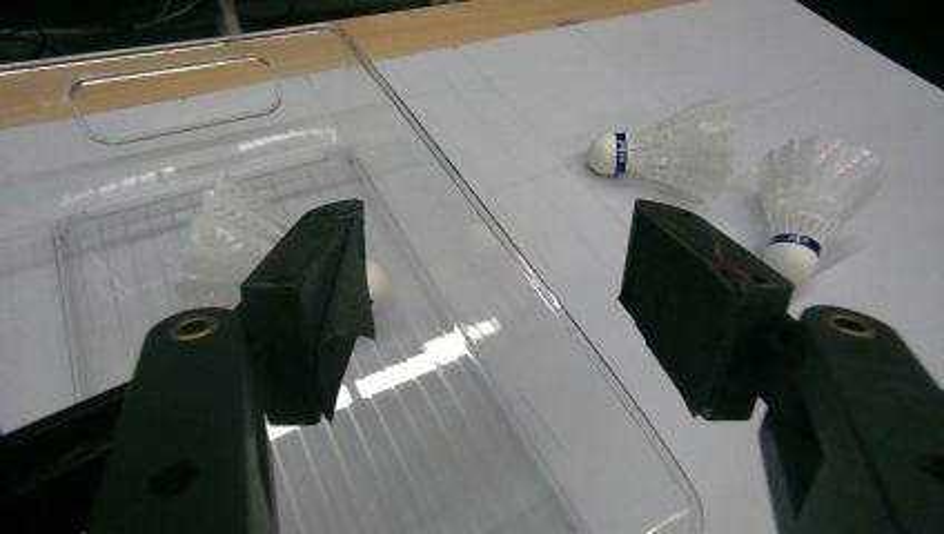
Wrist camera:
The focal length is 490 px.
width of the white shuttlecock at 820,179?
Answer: ~2.1 inches
